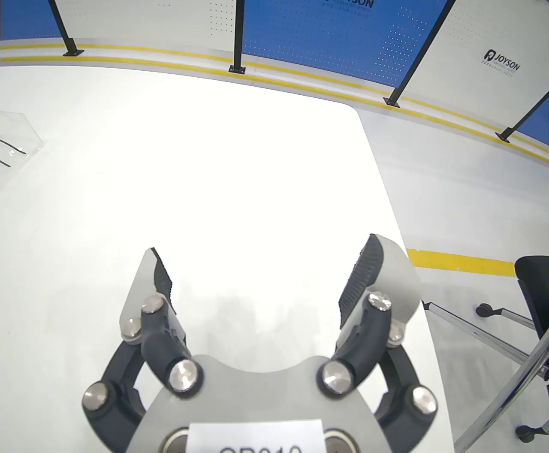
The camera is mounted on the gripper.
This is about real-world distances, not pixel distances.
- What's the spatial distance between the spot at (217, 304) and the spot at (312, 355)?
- My estimate is 0.092 m.
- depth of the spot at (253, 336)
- The camera is 0.172 m from the spot at (253, 336).
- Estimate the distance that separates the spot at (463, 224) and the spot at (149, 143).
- They're about 1.744 m apart.
